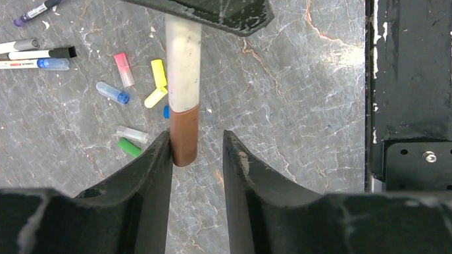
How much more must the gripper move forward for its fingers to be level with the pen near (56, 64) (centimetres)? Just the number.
18.2
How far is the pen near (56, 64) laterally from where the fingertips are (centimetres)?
17.9 left
